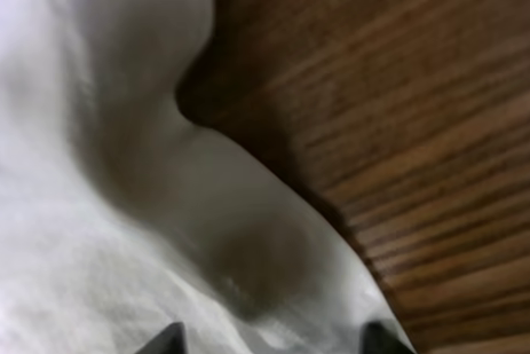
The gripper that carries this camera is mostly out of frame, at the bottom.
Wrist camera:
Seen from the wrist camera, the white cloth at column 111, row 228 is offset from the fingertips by 5cm left.
